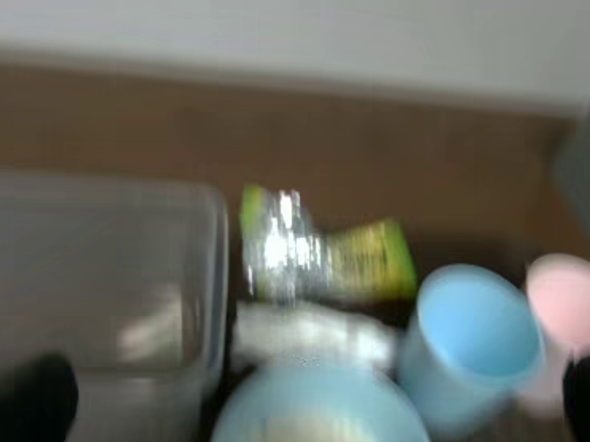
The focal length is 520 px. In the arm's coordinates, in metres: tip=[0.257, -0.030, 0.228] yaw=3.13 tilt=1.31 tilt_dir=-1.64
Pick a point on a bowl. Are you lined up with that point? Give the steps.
Bowl: pixel (311, 434)
Spot straight below the gripper: below the picture
Error right in the picture ~ 0.036 m
Error up in the picture ~ 0.086 m
Picture right, in the arm's axes = (cos(yaw), sin(yaw)) = (cos(3.13), sin(3.13)) = (-1.000, 0.012)
Picture up, in the arm's axes = (-sin(yaw), cos(yaw)) = (-0.012, -1.000)
Move = error right * picture right + error up * picture up = 0.036 * (-1.000, 0.012) + 0.086 * (-0.012, -1.000) = (-0.037, -0.086) m
New position = tip + move = (0.257, -0.030) + (-0.037, -0.086) = (0.220, -0.116) m
Length of the move = sqrt((-0.037)**2 + (-0.086)**2) = 0.094 m
Lined up (within 0.02 m)? 0.094 >= 0.02, so no
